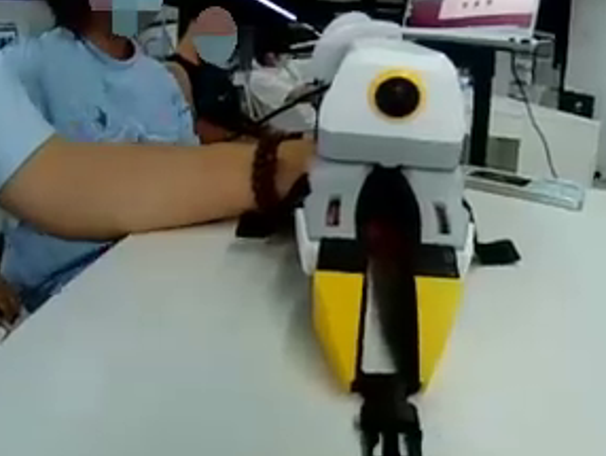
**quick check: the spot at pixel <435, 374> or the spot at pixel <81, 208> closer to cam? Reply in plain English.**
The nearer one is the spot at pixel <435, 374>.

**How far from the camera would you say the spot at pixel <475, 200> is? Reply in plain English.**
Maybe 397 mm.

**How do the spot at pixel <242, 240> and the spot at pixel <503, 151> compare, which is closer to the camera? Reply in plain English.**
I'd say the spot at pixel <242, 240>.

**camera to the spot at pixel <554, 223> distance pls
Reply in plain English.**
It's about 338 mm away.

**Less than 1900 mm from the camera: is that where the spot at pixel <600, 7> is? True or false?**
False.

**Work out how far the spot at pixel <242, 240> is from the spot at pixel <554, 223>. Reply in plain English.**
I'd say 255 mm.

